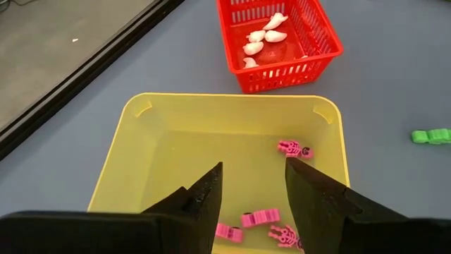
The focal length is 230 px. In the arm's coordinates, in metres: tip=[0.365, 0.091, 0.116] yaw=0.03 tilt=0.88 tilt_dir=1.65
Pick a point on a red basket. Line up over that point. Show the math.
Red basket: at (296, 67)
Going straight down, the gripper lands at: (247, 212)
Offset right in the image ~ 0.056 m
Offset up in the image ~ 0.132 m
Image right, in the arm's axes = (cos(yaw), sin(yaw)) = (cos(0.03), sin(0.03)) = (1.000, 0.030)
Image up, in the arm's axes = (-sin(yaw), cos(yaw)) = (-0.030, 1.000)
Move = offset right * image right + offset up * image up = 0.056 * (1.000, 0.030) + 0.132 * (-0.030, 1.000) = (0.052, 0.134) m
New position = tip + move = (0.365, 0.091) + (0.052, 0.134) = (0.417, 0.225) m
Distance to move = sqrt(0.052**2 + 0.134**2) = 0.144 m
Lined up already (within 0.02 m)? 0.144 >= 0.02, so no
